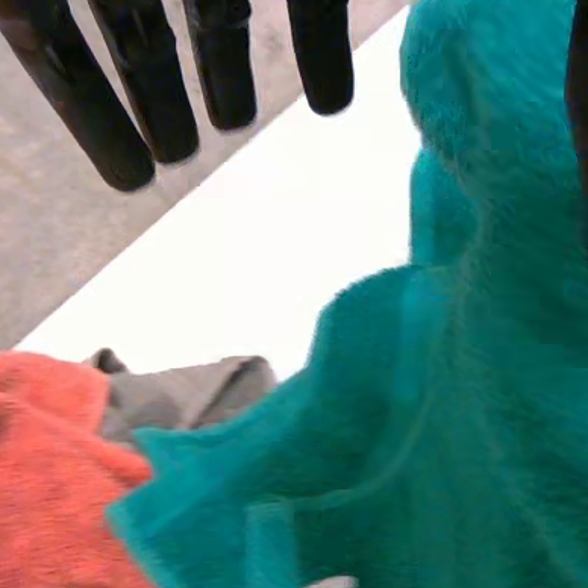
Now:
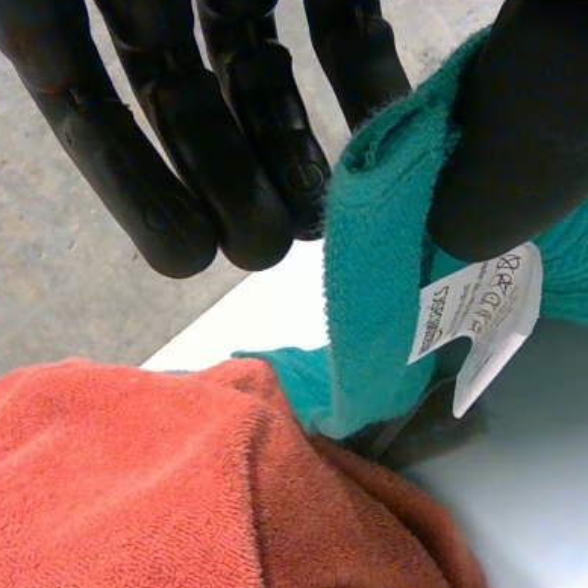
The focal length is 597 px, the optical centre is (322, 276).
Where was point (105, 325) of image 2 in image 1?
out of view
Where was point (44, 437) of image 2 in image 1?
out of view
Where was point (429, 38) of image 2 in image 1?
[272, 22]
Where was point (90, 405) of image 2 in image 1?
out of view
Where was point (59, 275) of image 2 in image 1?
out of view
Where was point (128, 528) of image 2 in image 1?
out of view
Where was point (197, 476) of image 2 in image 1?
out of view
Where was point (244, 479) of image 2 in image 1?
out of view
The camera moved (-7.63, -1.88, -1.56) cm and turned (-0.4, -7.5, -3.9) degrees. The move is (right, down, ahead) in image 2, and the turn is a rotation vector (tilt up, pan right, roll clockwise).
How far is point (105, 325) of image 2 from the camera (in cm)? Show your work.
Same point in image 1: out of view, so can't triangulate
Depth ≈ 64.2 cm
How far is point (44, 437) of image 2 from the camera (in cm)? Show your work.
Same point in image 1: out of view, so can't triangulate
Depth ≈ 27.7 cm
